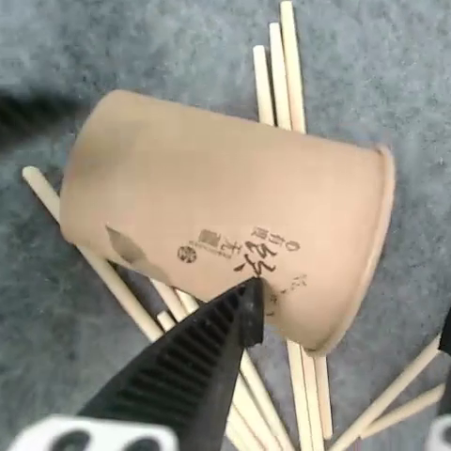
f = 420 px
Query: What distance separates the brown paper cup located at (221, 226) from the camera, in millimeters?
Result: 139
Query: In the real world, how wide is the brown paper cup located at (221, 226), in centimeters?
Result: 6.6
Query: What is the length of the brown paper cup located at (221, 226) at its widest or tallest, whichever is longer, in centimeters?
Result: 11.1
